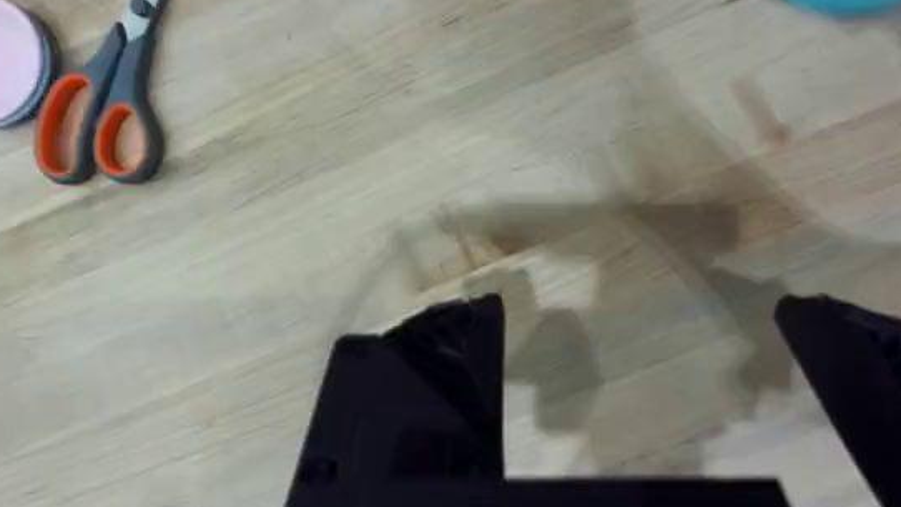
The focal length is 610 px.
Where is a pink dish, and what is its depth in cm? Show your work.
Position in the image: (7, 60)
Edge pixels: (19, 7), (19, 122)
Size in pixels = 122 - 7 = 115 px
True size: about 7.0 cm
Depth = focal length * true size / size in pixels = 610 * 7.0 / 115 = 37.1 cm
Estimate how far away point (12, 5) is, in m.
0.37
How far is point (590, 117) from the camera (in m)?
0.36
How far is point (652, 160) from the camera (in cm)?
35.9
